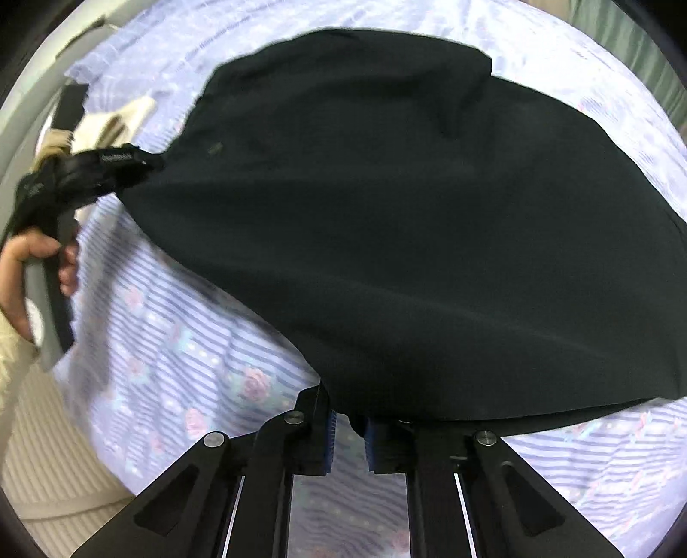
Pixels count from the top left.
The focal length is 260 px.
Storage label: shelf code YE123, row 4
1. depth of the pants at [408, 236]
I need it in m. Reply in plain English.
Around 0.127 metres.
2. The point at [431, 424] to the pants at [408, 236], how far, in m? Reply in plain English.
~0.087 metres
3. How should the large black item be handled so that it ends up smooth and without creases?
Grip it by opposite edges, pull it gently taut and lay it down flat.
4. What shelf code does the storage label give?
YE123
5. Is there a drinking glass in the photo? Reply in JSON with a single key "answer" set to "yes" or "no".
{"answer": "no"}
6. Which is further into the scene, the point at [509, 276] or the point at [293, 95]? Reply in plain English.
The point at [293, 95] is deeper.
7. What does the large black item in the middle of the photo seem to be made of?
It seems to be made of soft woven or knitted fabric.
